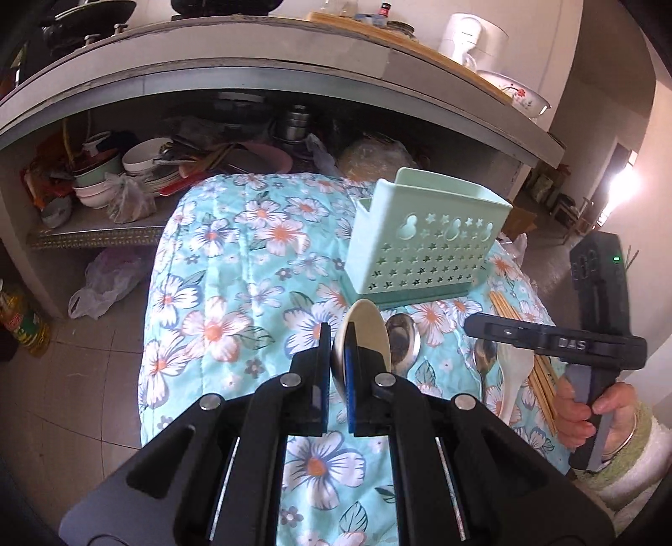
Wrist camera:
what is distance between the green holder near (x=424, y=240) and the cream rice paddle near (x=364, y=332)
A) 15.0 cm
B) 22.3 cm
A) 15.0 cm
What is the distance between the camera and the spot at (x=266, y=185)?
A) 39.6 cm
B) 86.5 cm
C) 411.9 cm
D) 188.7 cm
A) 39.6 cm
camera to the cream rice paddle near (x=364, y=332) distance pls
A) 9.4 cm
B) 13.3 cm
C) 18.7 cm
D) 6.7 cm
B) 13.3 cm
